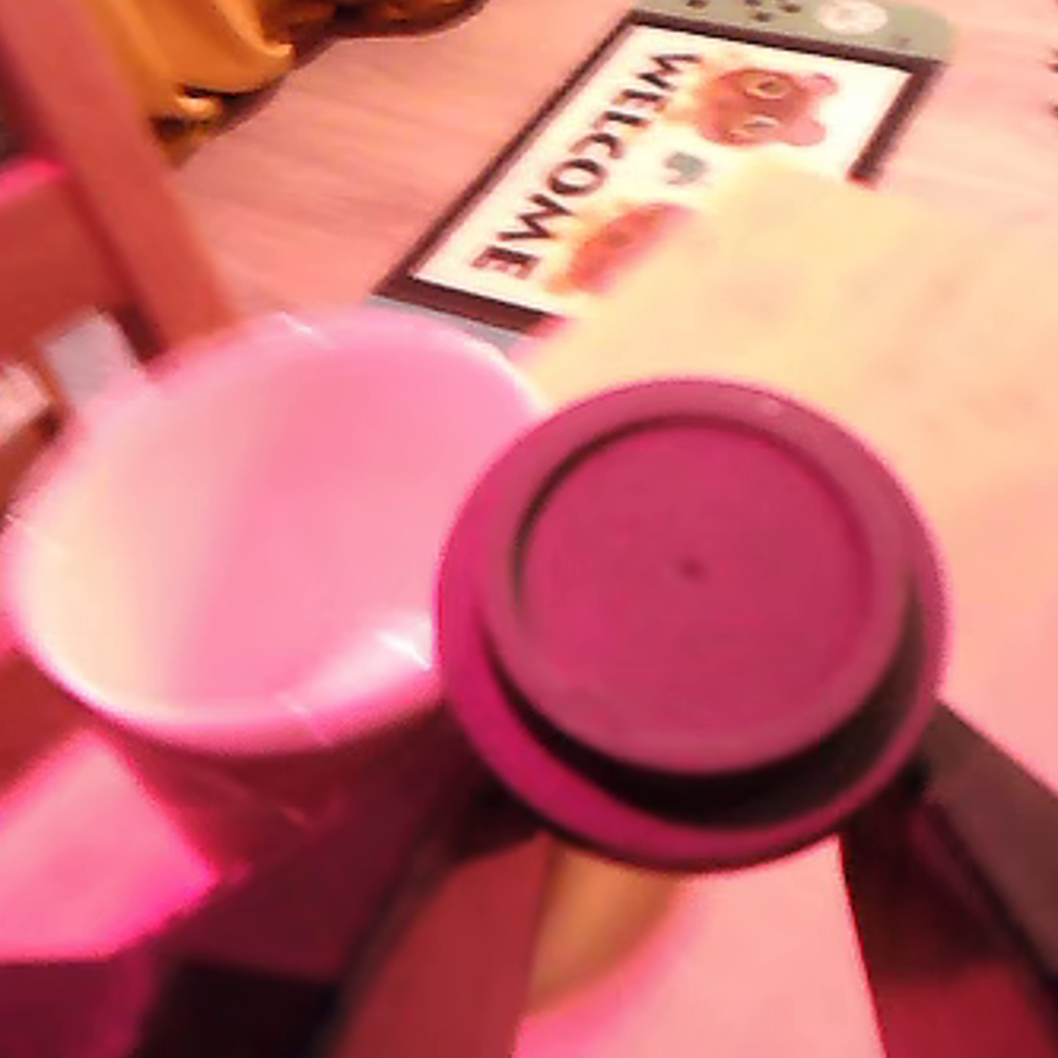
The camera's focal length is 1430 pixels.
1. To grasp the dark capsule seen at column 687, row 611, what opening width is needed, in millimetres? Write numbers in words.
thirty-five millimetres
